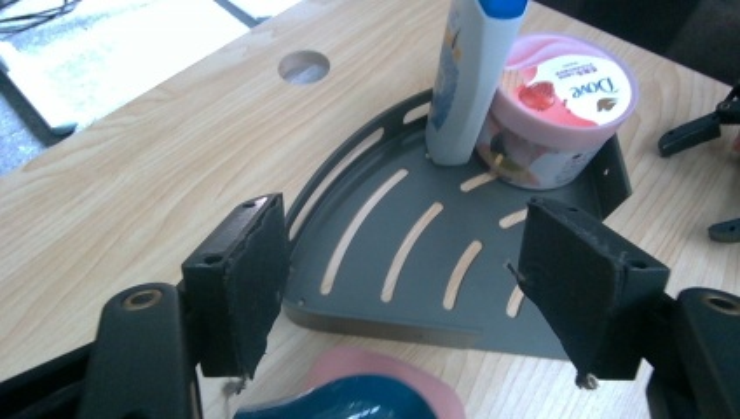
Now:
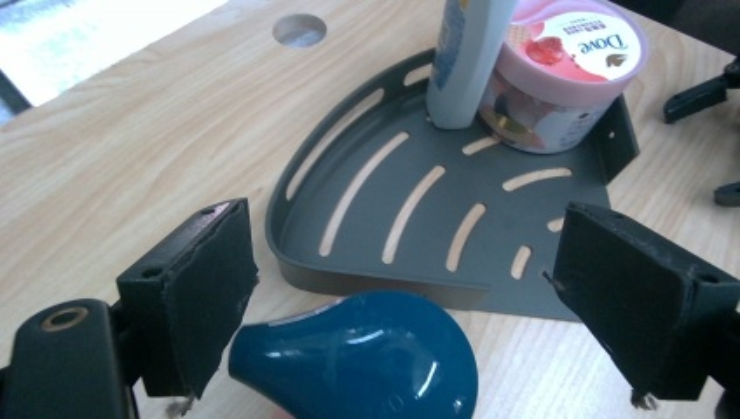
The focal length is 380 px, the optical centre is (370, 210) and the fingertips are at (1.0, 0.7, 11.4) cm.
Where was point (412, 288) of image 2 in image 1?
[408, 329]
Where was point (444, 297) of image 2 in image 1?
[439, 337]
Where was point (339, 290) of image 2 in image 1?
[338, 329]
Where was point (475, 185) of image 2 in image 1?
[472, 222]
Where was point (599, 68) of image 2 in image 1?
[590, 113]
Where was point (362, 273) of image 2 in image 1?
[358, 315]
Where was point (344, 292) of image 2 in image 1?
[343, 331]
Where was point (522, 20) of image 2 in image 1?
[516, 64]
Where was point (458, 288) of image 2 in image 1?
[452, 332]
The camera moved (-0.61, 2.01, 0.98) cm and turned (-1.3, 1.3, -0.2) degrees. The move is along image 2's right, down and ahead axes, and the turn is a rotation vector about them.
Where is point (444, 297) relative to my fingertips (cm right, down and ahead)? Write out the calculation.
Same point in image 1: (439, 337)
Lens distortion: small
With the camera's turn undone = (439, 337) rotated by (1.3, -1.3, 0.2) degrees = (429, 327)
Shift in y = 327 − 297 = 30 px
Pixels from centre = 327 − 210 = 117 px
Depth = (focal length × move down − pixels from centre × move ahead) ÷ shift = (380 × 2.01 − 117 × 0.98) ÷ 30 = (763.8 − 114.66) ÷ 30 = 649.14 ÷ 30 = 21.6 cm
Right of the camera = (x − centre x) × depth ÷ focal length = (444 − 370) × 21.6 ÷ 380 = 4.2 cm
Down from the camera = (y − centre y) × depth ÷ focal length = (297 − 210) × 21.6 ÷ 380 = 4.9 cm
From the fingertips = (right, down, depth) − fingertips = (4.2, 4.9, 21.6) − (1.0, 0.7, 11.4) = (3.2, 4.2, 10.2) cm
If I closed now, would that point be between the fingertips? no
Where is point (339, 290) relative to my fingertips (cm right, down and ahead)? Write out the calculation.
Same point in image 1: (338, 329)
Lens distortion: small
With the camera's turn undone = (338, 329) rotated by (1.3, -1.3, 0.2) degrees = (329, 320)
Shift in y = 320 − 290 = 30 px
Pixels from centre = 320 − 210 = 110 px
Depth = (focal length × move down − pixels from centre × move ahead) ÷ shift = (380 × 2.01 − 110 × 0.98) ÷ 30 = (763.8 − 107.8) ÷ 30 = 656 ÷ 30 = 21.9 cm
Right of the camera = (x − centre x) × depth ÷ focal length = (339 − 370) × 21.9 ÷ 380 = -1.8 cm
Down from the camera = (y − centre y) × depth ÷ focal length = (290 − 210) × 21.9 ÷ 380 = 4.6 cm
From the fingertips = (right, down, depth) − fingertips = (-1.8, 4.6, 21.9) − (1.0, 0.7, 11.4) = (-2.8, 3.9, 10.5) cm
If I closed now, would that point be between the fingertips? no
